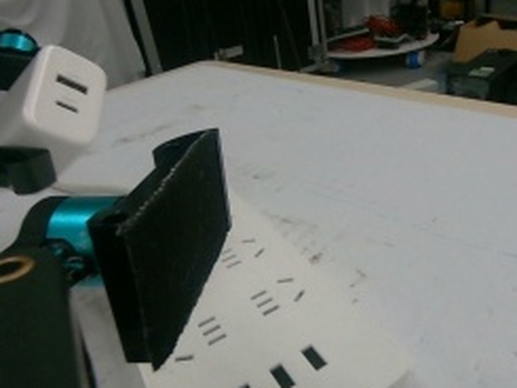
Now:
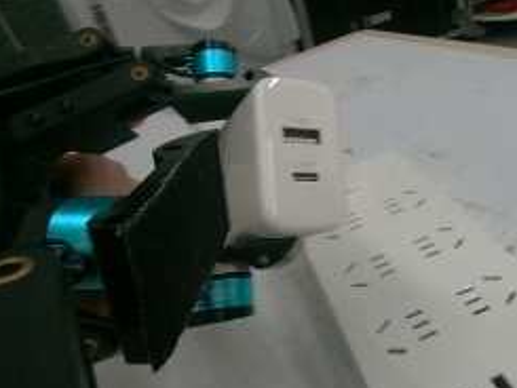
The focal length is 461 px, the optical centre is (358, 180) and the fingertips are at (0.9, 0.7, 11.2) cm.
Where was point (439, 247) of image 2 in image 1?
[241, 258]
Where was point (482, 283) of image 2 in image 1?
[275, 286]
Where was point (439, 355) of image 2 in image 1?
[225, 356]
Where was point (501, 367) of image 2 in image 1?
[280, 359]
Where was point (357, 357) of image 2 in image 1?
[142, 370]
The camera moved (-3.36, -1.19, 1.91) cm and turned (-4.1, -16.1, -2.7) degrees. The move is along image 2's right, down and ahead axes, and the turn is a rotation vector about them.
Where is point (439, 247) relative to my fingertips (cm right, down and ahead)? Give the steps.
Same point in image 1: (241, 258)
Lens distortion: small
With the camera's turn undone = (241, 258) rotated by (4.1, 16.1, 2.7) degrees = (371, 220)
Parallax in x = 371 − 439 = -68 px
Pixels from centre = 371 − 358 = 13 px
Depth = (focal length × move right − pixels from centre × move ahead) ÷ parallax = (461 × (-3.36) − 13 × 1.91) ÷ (-68) = (-1548.96 − 24.83) ÷ (-68) = -1573.79 ÷ (-68) = 23.1 cm
Right of the camera = (x − centre x) × depth ÷ focal length = (439 − 358) × 23.1 ÷ 461 = 4.1 cm
Down from the camera = (y − centre y) × depth ÷ focal length = (247 − 180) × 23.1 ÷ 461 = 3.4 cm
Offset = (right, down, depth) − fingertips = (4.1, 3.4, 23.1) − (0.9, 0.7, 11.2) = (3.2, 2.7, 11.9) cm
Is that point where the fingertips would close? no
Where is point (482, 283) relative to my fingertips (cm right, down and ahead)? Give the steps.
Same point in image 1: (275, 286)
Lens distortion: small
With the camera's turn undone = (275, 286) rotated by (4.1, 16.1, 2.7) degrees = (402, 250)
Parallax in x = 402 − 482 = -80 px
Pixels from centre = 402 − 358 = 44 px
Depth = (focal length × move right − pixels from centre × move ahead) ÷ parallax = (461 × (-3.36) − 44 × 1.91) ÷ (-80) = (-1548.96 − 84.04) ÷ (-80) = -1633 ÷ (-80) = 20.4 cm
Right of the camera = (x − centre x) × depth ÷ focal length = (482 − 358) × 20.4 ÷ 461 = 5.5 cm
Down from the camera = (y − centre y) × depth ÷ focal length = (283 − 180) × 20.4 ÷ 461 = 4.6 cm
Offset = (right, down, depth) − fingertips = (5.5, 4.6, 20.4) − (0.9, 0.7, 11.2) = (4.6, 3.9, 9.2) cm
Is that point where the fingertips would close? no
